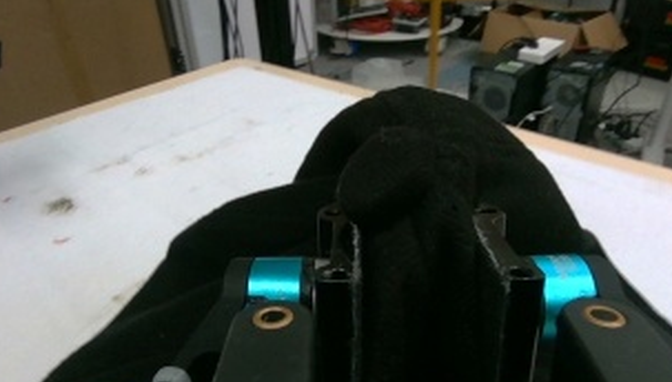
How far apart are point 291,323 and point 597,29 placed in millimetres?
2732

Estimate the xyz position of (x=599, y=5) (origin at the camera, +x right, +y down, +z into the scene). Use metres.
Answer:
(1.491, -1.046, 2.693)

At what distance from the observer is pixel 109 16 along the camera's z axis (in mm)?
1775

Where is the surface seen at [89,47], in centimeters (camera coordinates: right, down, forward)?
(-86.8, -50.4, 176.0)

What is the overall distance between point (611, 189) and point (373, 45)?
110.92 inches

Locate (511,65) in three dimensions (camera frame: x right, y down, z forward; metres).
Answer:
(0.579, -0.413, 1.583)

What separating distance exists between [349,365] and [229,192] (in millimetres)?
353

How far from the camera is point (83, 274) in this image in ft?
1.094

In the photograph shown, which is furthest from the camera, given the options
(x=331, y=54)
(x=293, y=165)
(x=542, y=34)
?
(x=331, y=54)

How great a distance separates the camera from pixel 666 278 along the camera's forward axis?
0.989 feet

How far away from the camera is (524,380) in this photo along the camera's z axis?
0.078m

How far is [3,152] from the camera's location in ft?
1.652

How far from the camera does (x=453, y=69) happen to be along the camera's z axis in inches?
104.79

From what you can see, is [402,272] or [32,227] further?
[32,227]

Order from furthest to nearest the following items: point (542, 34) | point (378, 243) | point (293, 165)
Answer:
1. point (542, 34)
2. point (293, 165)
3. point (378, 243)

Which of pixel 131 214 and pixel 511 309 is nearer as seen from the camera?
pixel 511 309

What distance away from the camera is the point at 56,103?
174.5 centimetres

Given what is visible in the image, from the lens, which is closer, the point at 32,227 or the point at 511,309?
the point at 511,309

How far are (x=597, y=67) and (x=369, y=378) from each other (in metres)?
1.809

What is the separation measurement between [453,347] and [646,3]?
2935 mm

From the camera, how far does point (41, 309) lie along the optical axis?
30.5 cm

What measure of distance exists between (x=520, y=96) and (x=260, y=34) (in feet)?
2.791

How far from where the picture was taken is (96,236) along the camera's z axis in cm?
37.0
